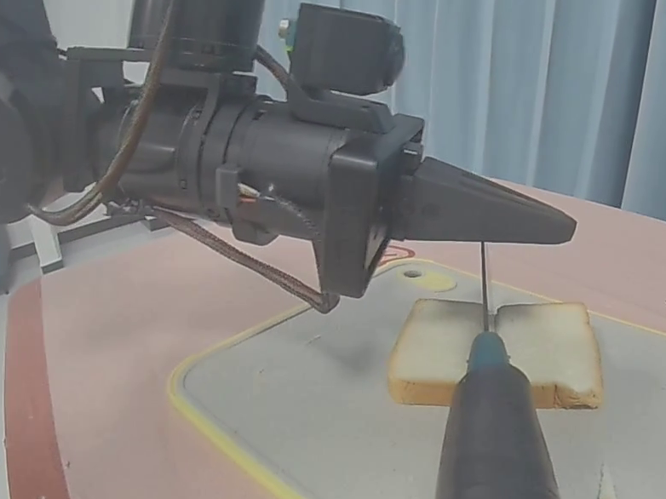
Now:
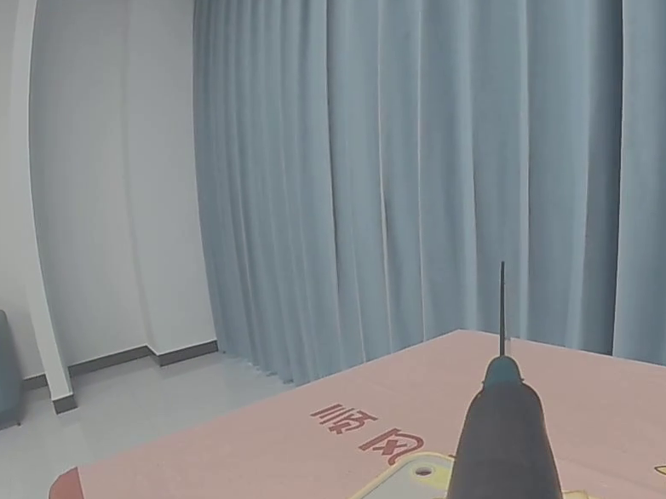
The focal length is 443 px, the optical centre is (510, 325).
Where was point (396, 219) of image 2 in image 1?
[404, 77]
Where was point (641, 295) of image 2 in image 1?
[655, 174]
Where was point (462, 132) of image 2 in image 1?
out of view
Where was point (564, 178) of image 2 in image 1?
[588, 43]
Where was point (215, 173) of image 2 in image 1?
hidden
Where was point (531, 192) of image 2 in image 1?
[551, 55]
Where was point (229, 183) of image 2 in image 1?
hidden
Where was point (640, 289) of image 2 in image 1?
[655, 167]
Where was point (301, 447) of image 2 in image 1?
[282, 252]
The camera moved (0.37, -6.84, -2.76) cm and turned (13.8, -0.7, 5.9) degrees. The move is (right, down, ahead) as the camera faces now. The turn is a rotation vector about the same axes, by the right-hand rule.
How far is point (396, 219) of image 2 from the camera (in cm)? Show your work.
In image 1: (404, 77)
Lens distortion: too large to triangulate
Depth ~ 150.3 cm
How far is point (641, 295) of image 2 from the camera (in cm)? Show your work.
In image 1: (655, 174)
Lens distortion: too large to triangulate
Depth ~ 101.9 cm
